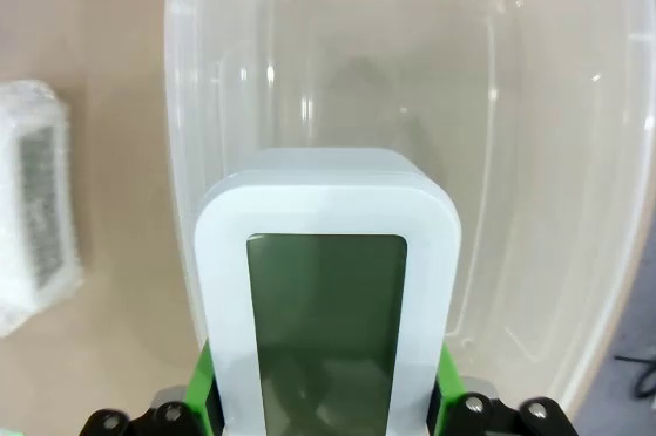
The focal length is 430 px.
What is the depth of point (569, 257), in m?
0.244
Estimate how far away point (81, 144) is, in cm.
26.9
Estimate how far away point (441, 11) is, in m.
0.225
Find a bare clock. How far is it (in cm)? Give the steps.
Position in the image: (329, 290)
Opposite edges: (205, 319), (445, 319)
Apparent size = 445 - 205 = 240 px
Physical size: about 6.0 cm
Depth = focal length * physical size / apparent size = 430 * 6.0 / 240 = 10.8 cm
